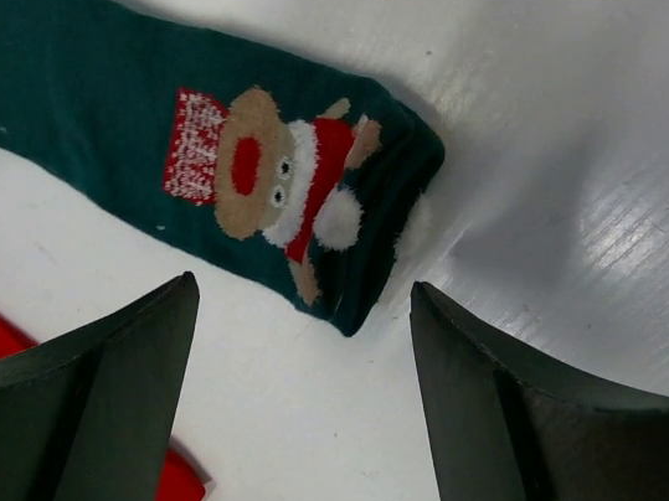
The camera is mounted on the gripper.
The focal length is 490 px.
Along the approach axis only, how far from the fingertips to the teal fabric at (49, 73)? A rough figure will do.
9 centimeters
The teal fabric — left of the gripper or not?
Yes
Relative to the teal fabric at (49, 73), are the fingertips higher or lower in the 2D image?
Lower
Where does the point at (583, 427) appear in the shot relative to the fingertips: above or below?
Below
